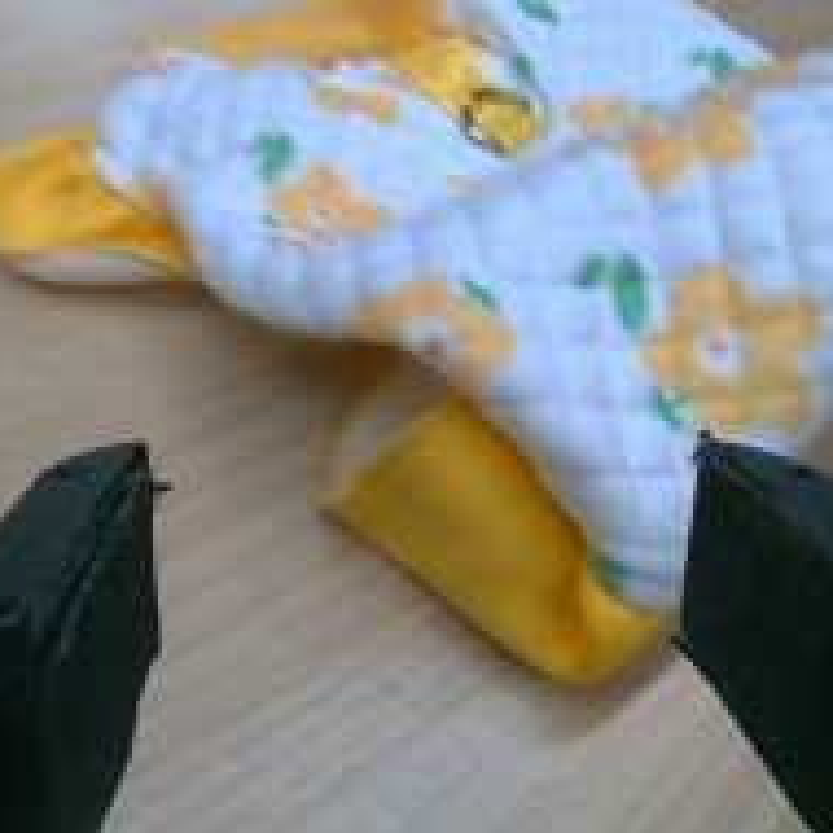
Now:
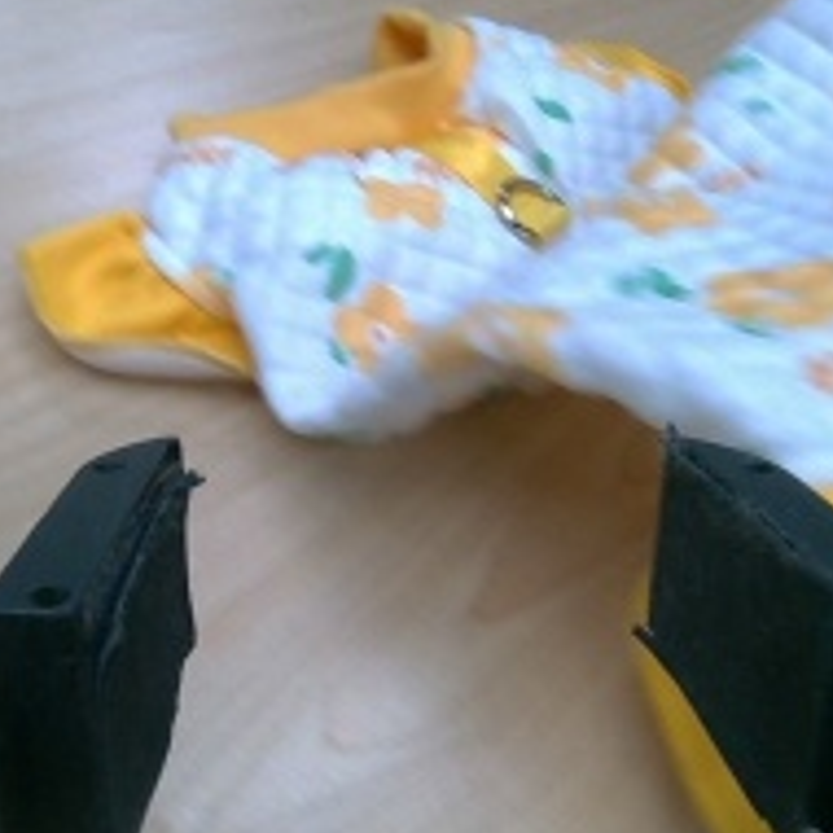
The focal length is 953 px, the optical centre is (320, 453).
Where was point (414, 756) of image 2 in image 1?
out of view
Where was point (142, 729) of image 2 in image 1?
on the gripper
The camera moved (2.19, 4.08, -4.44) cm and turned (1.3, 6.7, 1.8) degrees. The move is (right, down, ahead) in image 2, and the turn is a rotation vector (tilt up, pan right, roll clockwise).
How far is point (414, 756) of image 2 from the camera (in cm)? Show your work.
Match in image 1: out of view, so can't triangulate
Depth ≈ 17.6 cm
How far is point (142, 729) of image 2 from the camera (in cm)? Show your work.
Match in image 1: it moves with the camera, so can't triangulate
Depth ≈ 8.2 cm
